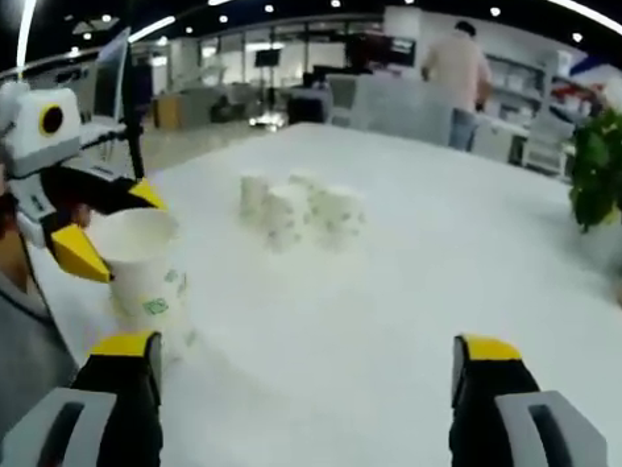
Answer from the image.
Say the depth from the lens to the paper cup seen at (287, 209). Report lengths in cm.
Approximately 36.3 cm

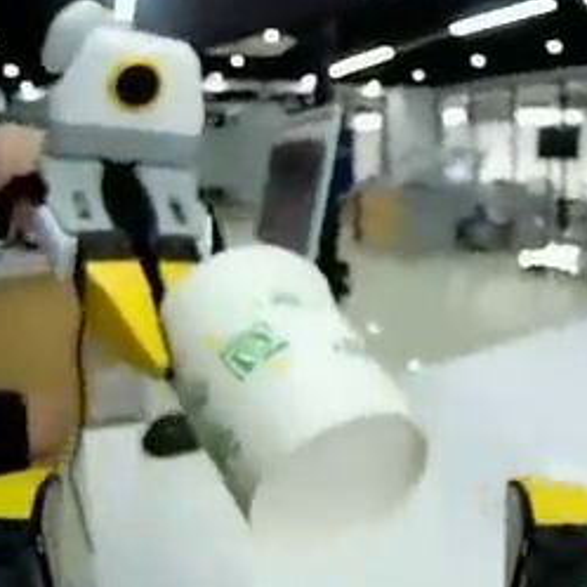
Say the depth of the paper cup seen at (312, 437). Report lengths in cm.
Approximately 11.6 cm

